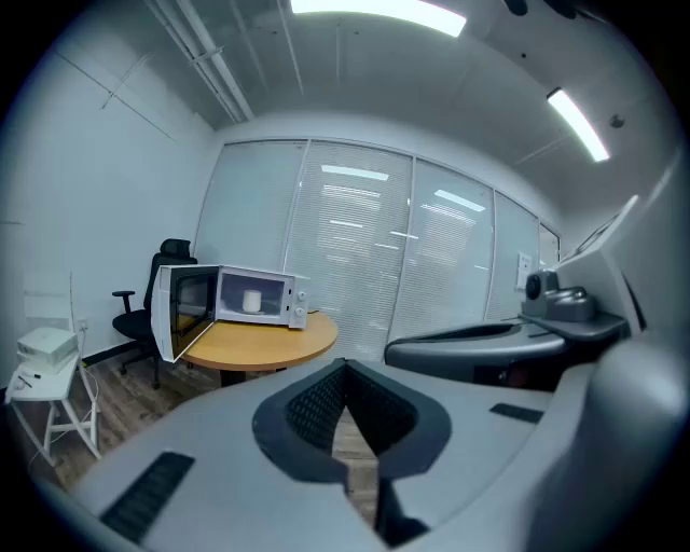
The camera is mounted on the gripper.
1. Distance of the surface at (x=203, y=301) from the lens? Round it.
~20 in
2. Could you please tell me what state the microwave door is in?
It is open.
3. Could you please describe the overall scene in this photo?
A wide-angle view shows an indoor room with glass partitions, blinds and bright ceiling lights. A white microwave holding a white cup-like object sits on a round wooden table, with a black office chair behind it and a white chair to the left. Grey robot parts fill much of the foreground.
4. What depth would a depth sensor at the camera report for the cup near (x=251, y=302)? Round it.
~28 in
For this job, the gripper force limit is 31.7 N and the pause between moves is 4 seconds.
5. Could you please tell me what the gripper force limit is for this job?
31.7 N
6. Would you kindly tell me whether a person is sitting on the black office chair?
No, the chair is empty.
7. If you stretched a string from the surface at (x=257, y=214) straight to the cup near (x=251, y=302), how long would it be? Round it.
~46 in
